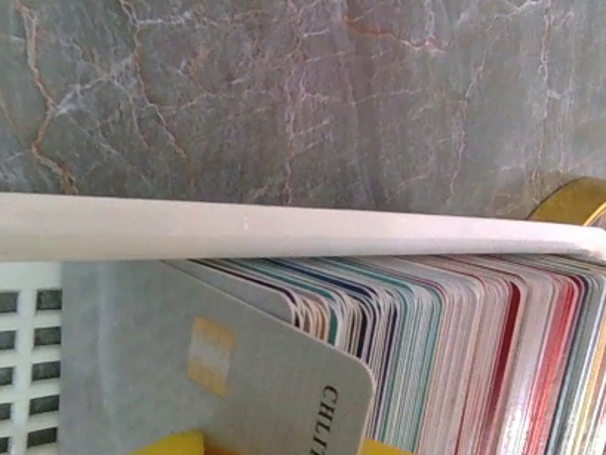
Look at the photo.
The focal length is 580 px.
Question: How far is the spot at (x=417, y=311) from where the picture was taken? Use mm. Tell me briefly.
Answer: The spot at (x=417, y=311) lies at roughly 96 millimeters from the camera.

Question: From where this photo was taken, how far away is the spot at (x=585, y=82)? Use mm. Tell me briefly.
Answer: The distance from the camera to the spot at (x=585, y=82) is 230 millimeters.

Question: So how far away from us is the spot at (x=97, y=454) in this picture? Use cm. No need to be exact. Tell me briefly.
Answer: From the lens, the spot at (x=97, y=454) is about 10 centimeters away.

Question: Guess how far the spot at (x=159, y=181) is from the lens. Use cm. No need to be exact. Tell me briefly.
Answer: Looking through the camera, the spot at (x=159, y=181) is about 12 centimeters away.

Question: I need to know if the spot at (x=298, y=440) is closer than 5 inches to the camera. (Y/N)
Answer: Y

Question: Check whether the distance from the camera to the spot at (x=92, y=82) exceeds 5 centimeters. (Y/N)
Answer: Y

